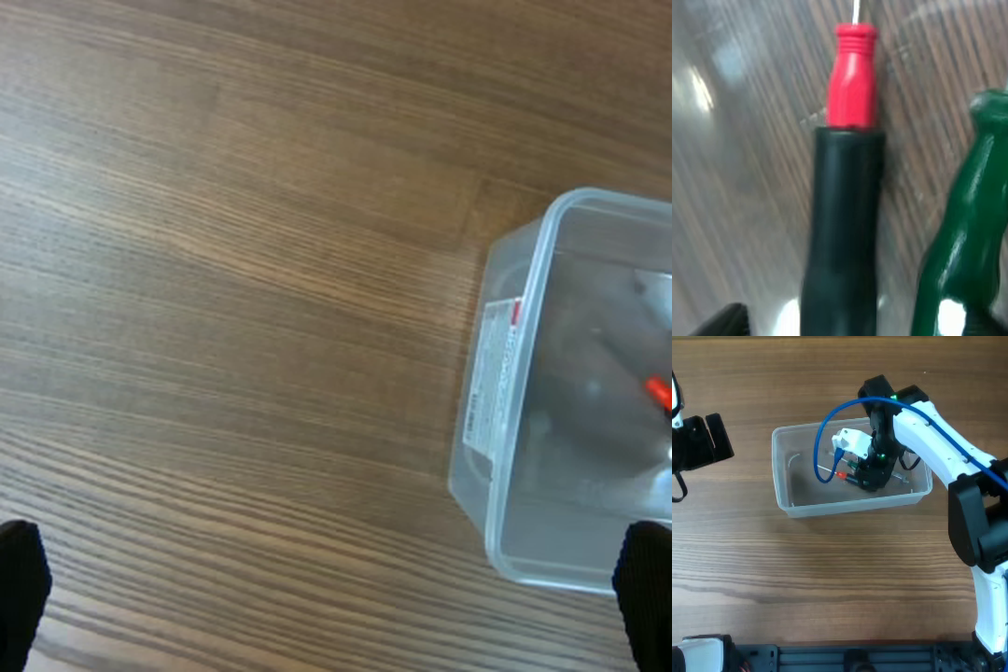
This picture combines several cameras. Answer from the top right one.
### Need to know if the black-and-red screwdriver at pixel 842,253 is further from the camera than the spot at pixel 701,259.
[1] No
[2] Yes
[1]

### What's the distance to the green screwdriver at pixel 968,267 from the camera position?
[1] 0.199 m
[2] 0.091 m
[2]

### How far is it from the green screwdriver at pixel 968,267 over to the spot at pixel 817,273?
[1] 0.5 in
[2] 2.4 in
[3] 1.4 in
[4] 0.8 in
[3]

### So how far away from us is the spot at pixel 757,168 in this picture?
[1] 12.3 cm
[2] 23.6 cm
[1]

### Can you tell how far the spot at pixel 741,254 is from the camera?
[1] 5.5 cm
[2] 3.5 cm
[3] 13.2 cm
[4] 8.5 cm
[3]

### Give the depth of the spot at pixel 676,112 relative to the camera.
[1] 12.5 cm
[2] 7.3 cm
[1]

